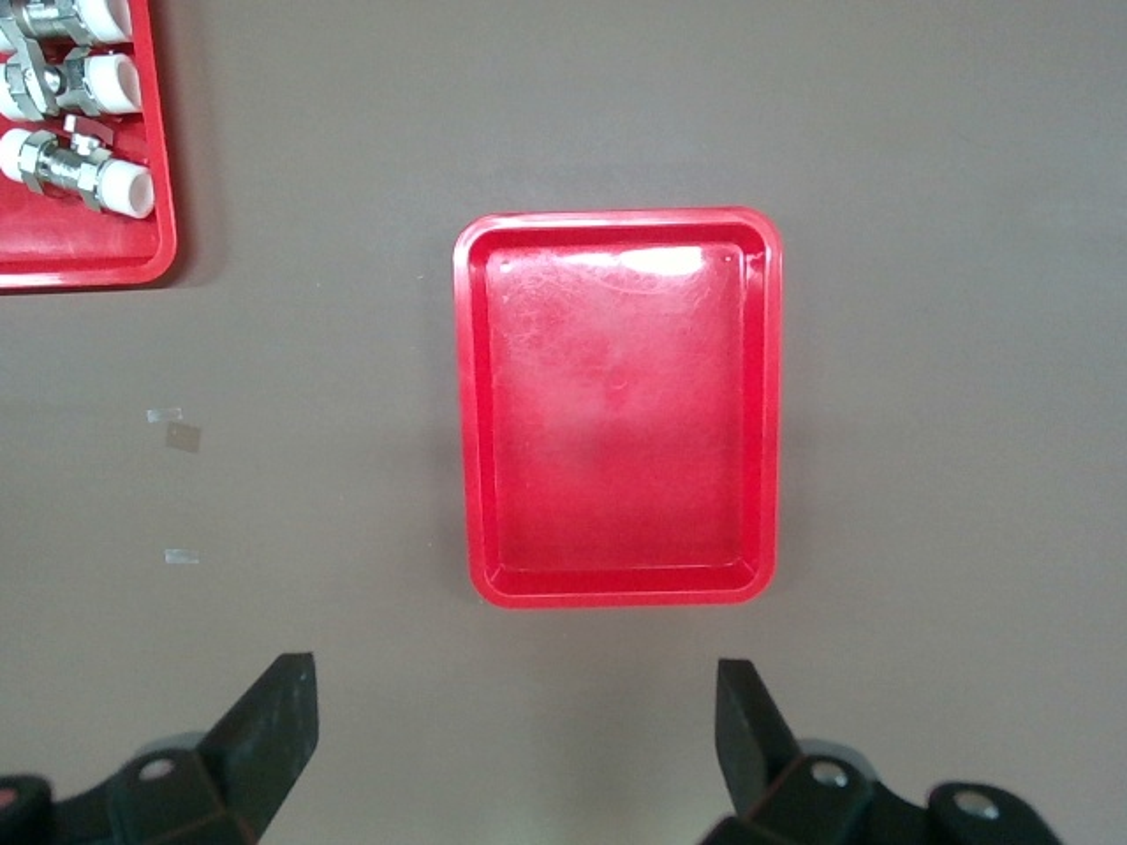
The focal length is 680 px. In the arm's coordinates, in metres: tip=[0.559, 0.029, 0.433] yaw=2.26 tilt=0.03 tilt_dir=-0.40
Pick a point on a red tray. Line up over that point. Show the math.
Red tray: at (620, 333)
Spot straight below the gripper: (562, 429)
Gap right in the image ~ 0.050 m
Gap up in the image ~ 0.083 m
Image right, in the arm's axes = (cos(yaw), sin(yaw)) = (cos(2.26), sin(2.26)) = (-0.636, 0.772)
Image up, in the arm's axes = (-sin(yaw), cos(yaw)) = (-0.772, -0.636)
Move = gap right * image right + gap up * image up = 0.050 * (-0.636, 0.772) + 0.083 * (-0.772, -0.636) = (-0.096, -0.014) m
New position = tip + move = (0.559, 0.029) + (-0.096, -0.014) = (0.463, 0.015) m
Distance to move = sqrt((-0.096)**2 + (-0.014)**2) = 0.097 m
Lined up already (within 0.02 m)? 0.097 >= 0.02, so no
